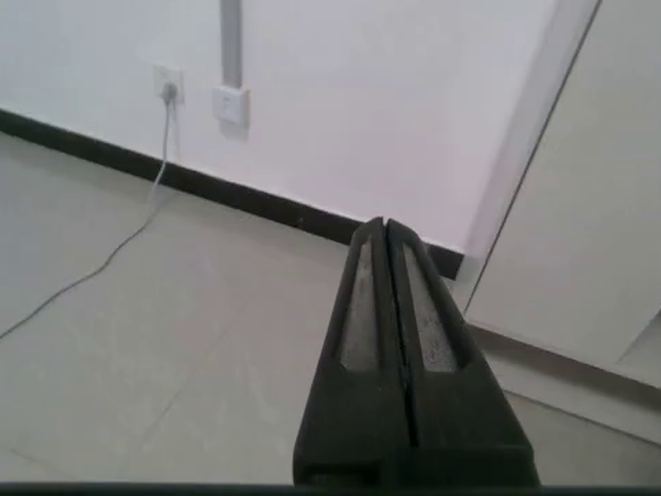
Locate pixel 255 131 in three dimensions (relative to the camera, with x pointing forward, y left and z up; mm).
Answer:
(1036, 172, 266)

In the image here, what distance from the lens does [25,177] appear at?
3.859 feet

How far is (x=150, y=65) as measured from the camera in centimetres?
103.9

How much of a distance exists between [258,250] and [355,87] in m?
0.423

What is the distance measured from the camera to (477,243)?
2.590 ft

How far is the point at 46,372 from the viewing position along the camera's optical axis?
2.585ft

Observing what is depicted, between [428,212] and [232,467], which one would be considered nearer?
[232,467]

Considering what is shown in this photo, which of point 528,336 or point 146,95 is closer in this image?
point 528,336

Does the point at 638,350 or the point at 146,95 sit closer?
the point at 638,350

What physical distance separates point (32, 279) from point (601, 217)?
3.431ft

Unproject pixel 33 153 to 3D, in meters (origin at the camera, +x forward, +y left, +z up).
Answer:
(1.248, 0.813, 0.258)

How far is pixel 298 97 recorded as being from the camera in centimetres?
95.5

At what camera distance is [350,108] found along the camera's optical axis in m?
0.928

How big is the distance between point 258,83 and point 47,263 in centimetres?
59.4

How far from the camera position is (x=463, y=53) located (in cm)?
80.2

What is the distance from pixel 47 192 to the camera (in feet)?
3.740

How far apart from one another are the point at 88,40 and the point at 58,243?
0.478m

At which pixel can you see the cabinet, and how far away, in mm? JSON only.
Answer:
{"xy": [654, 179], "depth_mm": 539}
